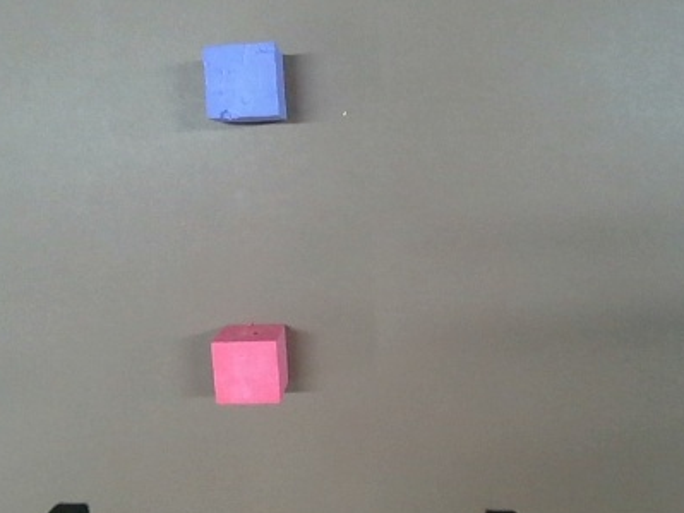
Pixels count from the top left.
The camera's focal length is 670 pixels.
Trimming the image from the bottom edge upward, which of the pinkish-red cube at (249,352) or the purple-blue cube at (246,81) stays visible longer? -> the purple-blue cube
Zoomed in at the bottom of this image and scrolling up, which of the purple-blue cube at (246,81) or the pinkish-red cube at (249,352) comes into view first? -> the pinkish-red cube
